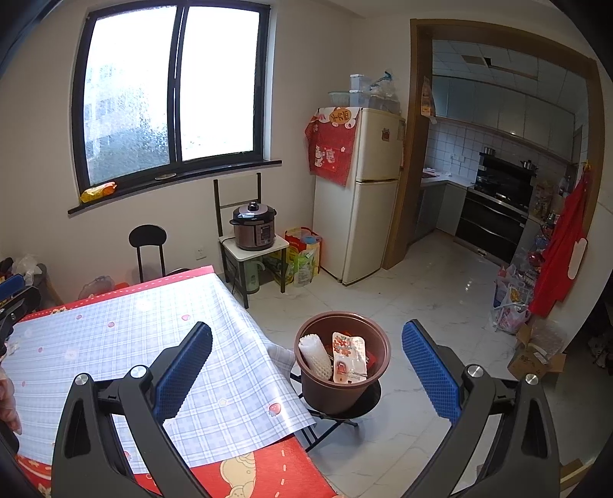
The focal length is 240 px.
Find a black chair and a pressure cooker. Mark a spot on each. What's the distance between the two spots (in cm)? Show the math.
Black chair: pixel (147, 235), depth: about 105.2 cm
Pressure cooker: pixel (253, 226), depth: about 140.7 cm
Offset in the image plane: about 52.8 cm
Depth offset = 140.7 - 105.2 = 35.5 cm
Distance = sqrt(offset in the image plane^2 + depth offset^2) = sqrt(52.8^2 + 35.5^2) = 63.6 cm
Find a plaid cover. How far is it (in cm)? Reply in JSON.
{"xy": [153, 345], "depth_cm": 49.6}
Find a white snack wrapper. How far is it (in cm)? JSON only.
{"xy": [349, 356], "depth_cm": 60.4}
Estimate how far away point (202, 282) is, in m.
0.740
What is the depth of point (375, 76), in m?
1.343
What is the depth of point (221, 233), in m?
1.698
